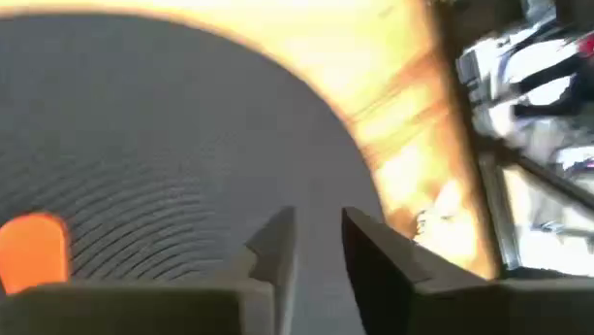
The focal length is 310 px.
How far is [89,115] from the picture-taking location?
0.457 feet

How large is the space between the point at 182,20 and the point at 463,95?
1.043ft

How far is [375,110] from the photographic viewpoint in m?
0.27

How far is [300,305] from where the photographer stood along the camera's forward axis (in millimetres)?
212

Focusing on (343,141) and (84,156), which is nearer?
(84,156)

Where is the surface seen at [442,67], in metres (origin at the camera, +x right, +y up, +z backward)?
(0.161, 0.111, -0.347)

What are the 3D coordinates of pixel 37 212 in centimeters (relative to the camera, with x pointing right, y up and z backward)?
(-10.7, -1.8, -12.7)

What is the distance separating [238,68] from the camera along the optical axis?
0.616 ft

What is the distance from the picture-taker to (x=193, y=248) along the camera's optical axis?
167mm

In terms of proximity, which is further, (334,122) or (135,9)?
(334,122)

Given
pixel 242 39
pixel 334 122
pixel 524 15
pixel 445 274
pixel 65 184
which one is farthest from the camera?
pixel 524 15

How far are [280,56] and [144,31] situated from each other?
84mm

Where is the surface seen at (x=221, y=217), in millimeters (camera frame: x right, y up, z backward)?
(-43, -29, -178)

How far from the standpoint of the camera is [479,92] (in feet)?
1.16

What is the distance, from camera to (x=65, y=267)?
13.0 cm

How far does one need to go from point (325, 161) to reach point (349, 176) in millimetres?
28

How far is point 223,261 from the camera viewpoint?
17.8 cm

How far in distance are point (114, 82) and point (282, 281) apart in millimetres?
130

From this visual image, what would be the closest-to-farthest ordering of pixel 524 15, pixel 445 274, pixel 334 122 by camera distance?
1. pixel 445 274
2. pixel 334 122
3. pixel 524 15

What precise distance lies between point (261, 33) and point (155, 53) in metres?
0.07

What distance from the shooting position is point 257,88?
7.71 inches

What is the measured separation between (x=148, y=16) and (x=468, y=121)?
0.35m

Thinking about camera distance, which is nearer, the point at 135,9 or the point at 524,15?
the point at 135,9
